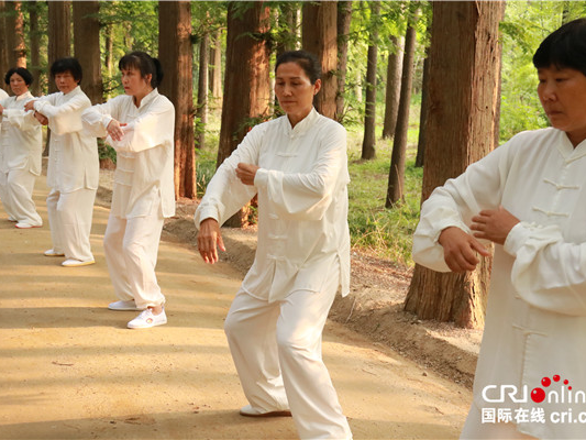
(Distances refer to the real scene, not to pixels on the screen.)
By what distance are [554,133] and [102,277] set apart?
7.12 metres

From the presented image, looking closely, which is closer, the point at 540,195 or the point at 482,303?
the point at 540,195

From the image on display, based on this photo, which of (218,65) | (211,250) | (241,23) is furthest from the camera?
(218,65)

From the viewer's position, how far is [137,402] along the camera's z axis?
5443 mm

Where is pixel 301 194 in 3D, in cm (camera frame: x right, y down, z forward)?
(5, -16, 462)

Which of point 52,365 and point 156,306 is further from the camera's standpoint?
point 156,306

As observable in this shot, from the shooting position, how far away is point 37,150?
12.2 metres

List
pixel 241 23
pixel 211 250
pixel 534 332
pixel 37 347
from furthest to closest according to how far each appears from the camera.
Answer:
1. pixel 241 23
2. pixel 37 347
3. pixel 211 250
4. pixel 534 332

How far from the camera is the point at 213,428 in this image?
5077 mm

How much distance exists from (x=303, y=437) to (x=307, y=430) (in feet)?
0.15

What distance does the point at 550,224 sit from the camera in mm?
2915

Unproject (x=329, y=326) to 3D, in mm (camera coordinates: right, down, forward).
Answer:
(385, 1126, 7975)

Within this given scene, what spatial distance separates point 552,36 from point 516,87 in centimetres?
2219

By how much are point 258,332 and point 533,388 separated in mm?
2323

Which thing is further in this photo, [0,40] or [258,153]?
[0,40]

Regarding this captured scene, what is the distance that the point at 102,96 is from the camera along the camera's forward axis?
60.2 feet

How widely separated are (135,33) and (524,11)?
12179mm

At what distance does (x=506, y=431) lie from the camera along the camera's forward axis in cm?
318

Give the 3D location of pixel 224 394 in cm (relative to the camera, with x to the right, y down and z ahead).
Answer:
(-52, 132, 571)

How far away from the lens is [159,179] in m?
7.50

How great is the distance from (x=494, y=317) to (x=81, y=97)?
7315 millimetres

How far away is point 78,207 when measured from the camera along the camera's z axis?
9.81 m

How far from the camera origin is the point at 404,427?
5.33m
